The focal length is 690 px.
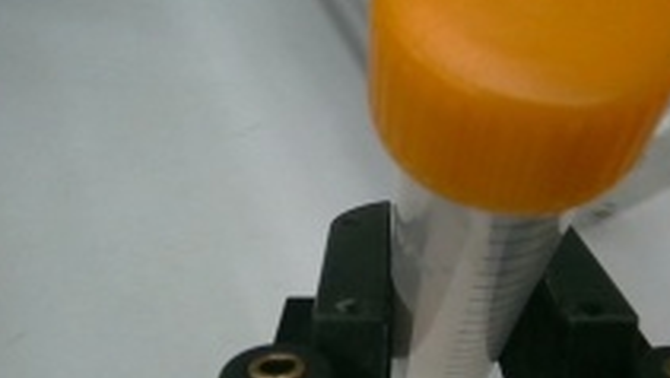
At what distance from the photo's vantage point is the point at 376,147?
259 millimetres

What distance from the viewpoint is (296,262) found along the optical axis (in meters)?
0.239

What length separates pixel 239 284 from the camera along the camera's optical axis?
0.237 meters

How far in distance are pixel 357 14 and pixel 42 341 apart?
17.4cm

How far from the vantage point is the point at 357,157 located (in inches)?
10.13

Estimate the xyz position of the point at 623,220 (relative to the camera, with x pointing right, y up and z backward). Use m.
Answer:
(0.100, -0.011, -0.233)

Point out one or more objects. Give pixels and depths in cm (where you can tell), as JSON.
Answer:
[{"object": "clear tube", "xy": [449, 351]}, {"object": "orange cap", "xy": [531, 49], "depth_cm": 3.8}]

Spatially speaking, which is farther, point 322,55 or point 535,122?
point 322,55

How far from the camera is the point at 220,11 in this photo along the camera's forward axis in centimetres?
30.1

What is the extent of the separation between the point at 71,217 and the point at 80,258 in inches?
0.71

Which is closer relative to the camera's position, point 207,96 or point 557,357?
point 557,357

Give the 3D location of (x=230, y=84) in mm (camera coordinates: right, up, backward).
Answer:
(-41, 42, -281)

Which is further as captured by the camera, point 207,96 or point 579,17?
point 207,96

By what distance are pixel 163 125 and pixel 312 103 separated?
0.059m

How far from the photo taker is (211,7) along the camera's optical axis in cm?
30.2

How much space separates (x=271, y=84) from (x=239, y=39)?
0.028 m

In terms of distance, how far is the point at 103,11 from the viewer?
0.307 metres

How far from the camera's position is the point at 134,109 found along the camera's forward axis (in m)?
0.279
